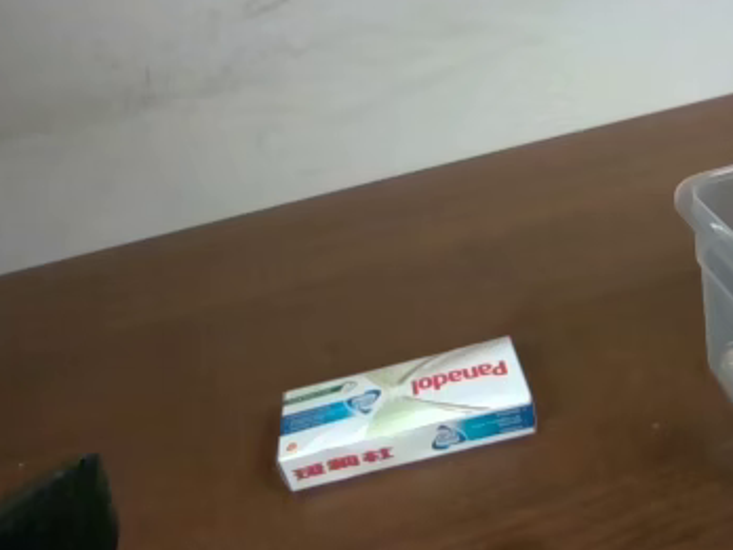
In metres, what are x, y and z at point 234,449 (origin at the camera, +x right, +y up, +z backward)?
(-0.069, -0.094, -0.383)

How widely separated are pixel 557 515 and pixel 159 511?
7.82 inches

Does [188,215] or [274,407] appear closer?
[274,407]

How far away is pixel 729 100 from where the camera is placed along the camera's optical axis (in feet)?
1.942

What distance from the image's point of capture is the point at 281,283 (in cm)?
52.5

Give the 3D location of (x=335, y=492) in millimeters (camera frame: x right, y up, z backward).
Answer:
(-13, -103, -336)

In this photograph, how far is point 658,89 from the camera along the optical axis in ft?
1.971

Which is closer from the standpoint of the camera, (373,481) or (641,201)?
(373,481)

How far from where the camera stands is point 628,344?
360 millimetres

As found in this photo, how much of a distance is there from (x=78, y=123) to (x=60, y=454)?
30.9 centimetres

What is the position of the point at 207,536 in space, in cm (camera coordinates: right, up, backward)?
(-7.3, -12.2, -33.7)

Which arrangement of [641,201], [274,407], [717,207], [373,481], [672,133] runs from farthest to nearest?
[672,133], [641,201], [274,407], [373,481], [717,207]

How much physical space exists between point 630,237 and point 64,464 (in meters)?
0.375

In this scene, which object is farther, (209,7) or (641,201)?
(209,7)

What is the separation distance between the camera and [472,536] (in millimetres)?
292

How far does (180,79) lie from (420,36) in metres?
0.207

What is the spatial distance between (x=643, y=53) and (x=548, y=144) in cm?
11.7

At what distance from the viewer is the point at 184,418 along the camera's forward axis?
420 mm

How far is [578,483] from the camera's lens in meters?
0.296

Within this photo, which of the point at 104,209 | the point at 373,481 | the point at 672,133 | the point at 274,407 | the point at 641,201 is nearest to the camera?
the point at 373,481

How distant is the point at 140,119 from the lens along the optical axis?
2.011 feet

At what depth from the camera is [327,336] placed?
450 mm

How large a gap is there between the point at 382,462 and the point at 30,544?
0.261 m
